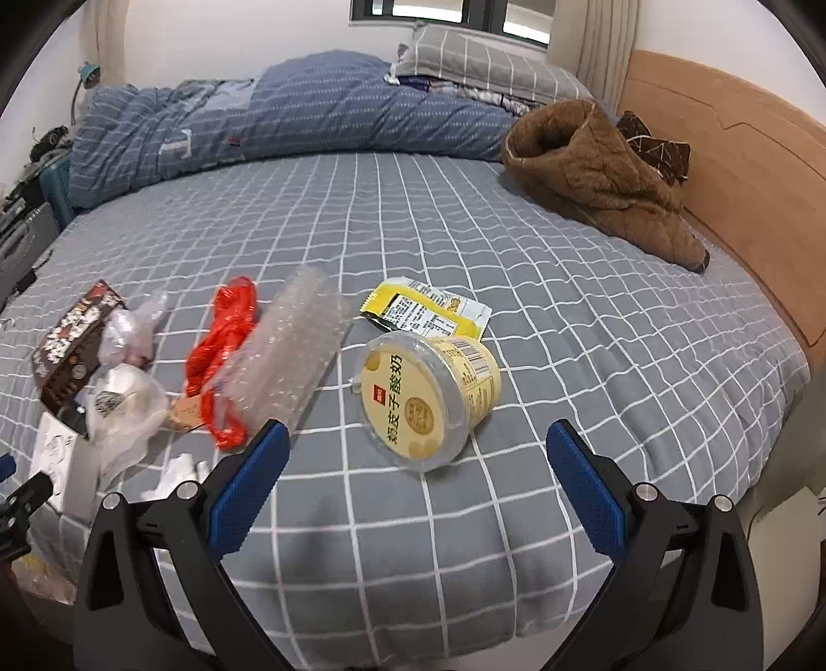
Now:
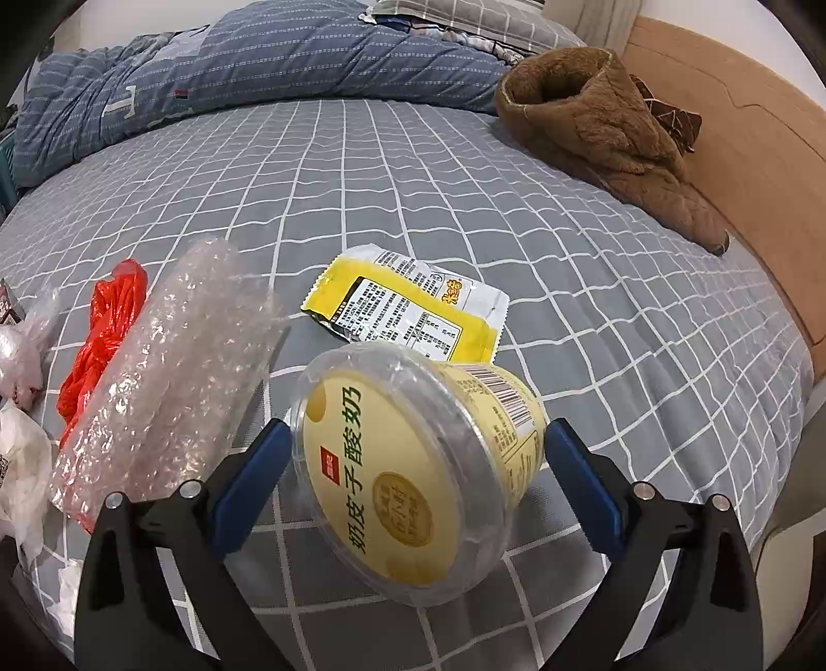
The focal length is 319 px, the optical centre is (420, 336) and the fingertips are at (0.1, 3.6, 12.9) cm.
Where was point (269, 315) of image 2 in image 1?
[339, 317]
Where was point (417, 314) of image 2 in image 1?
[431, 315]
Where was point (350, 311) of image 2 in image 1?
[391, 312]
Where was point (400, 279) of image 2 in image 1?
[421, 296]
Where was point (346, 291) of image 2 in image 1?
[389, 301]
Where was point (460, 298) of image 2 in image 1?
[458, 308]
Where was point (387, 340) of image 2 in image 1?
[413, 328]
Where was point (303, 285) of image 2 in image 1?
[360, 300]
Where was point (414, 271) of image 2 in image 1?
[430, 292]
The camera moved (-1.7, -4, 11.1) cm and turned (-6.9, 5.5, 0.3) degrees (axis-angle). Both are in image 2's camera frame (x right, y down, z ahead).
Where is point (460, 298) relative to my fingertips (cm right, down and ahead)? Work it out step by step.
Same point in image 1: (458, 308)
Lens distortion: small
Without the rotation = (458, 308) rotated by (6.9, -5.5, -0.3) degrees = (427, 269)
Parallax in x = 427 - 460 = -33 px
Pixels from centre = 427 - 420 = 7 px
Depth = (focal length * move right - pixels from centre * move ahead) / parallax = (319 * (-1.7) - 7 * 11.1) / (-33) = (-542.3 - 77.7) / (-33) = -620 / (-33) = 18.8 cm
Right of the camera = (x - centre x) * depth / focal length = (460 - 420) * 18.8 / 319 = 2.4 cm
Down from the camera = (y - centre y) * depth / focal length = (298 - 336) * 18.8 / 319 = -2.2 cm
From the fingertips = (right, down, depth) - fingertips = (2.4, -2.2, 18.8) - (0.1, 3.6, 12.9) = (2.3, -5.8, 5.9) cm
Is that point where the fingertips would close? no
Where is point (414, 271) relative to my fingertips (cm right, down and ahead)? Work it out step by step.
Same point in image 1: (430, 292)
Lens distortion: small
Without the rotation = (430, 292) rotated by (6.9, -5.5, -0.3) degrees = (399, 252)
Parallax in y = 252 - 271 = -19 px
Pixels from centre = 252 - 336 = -84 px
Depth = (focal length * move down - pixels from centre * move ahead) / parallax = (319 * (-4) - (-84) * 11.1) / (-19) = (-1276 - (-932.4)) / (-19) = -343.6 / (-19) = 18.1 cm
Right of the camera = (x - centre x) * depth / focal length = (414 - 420) * 18.1 / 319 = -0.3 cm
Down from the camera = (y - centre y) * depth / focal length = (271 - 336) * 18.1 / 319 = -3.7 cm
From the fingertips = (right, down, depth) - fingertips = (-0.3, -3.7, 18.1) - (0.1, 3.6, 12.9) = (-0.4, -7.3, 5.2) cm
Is that point where the fingertips would close? no
